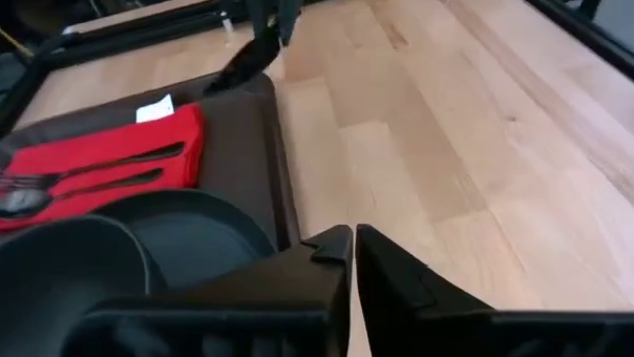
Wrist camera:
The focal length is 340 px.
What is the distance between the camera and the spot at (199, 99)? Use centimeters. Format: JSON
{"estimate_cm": 41.6}
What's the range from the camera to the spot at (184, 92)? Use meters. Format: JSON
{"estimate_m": 0.414}
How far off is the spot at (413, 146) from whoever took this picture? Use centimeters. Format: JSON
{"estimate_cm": 30.8}
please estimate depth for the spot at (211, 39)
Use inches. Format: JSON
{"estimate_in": 20.5}
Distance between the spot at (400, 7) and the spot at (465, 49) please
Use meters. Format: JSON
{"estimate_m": 0.140}
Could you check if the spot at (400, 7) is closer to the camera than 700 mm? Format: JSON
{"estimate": true}
